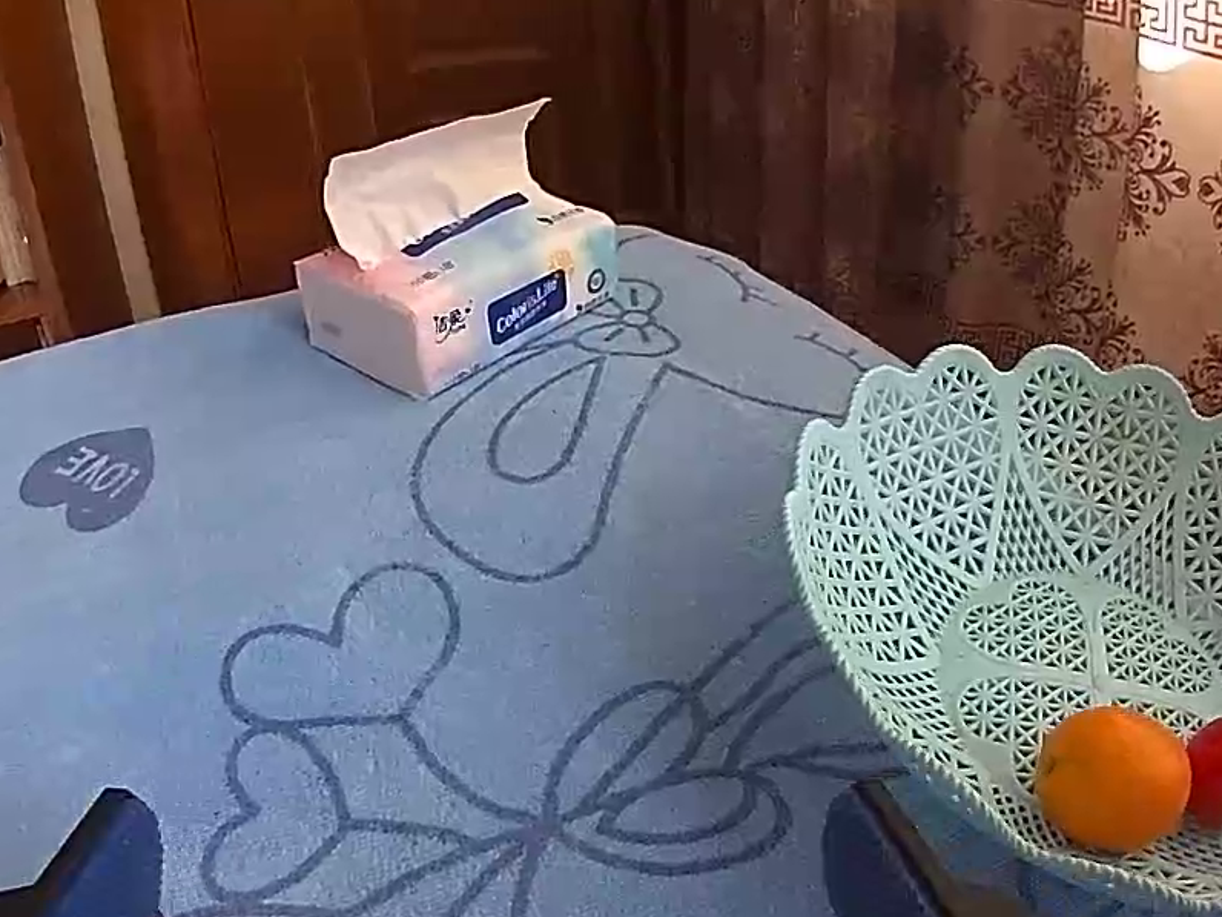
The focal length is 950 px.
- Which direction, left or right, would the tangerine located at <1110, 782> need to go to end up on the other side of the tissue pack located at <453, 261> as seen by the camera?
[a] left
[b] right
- a
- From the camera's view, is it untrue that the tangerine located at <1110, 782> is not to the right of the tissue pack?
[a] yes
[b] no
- a
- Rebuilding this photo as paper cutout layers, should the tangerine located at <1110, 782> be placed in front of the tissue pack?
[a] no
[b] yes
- b
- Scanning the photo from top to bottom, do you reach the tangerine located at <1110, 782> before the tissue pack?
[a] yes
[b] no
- b
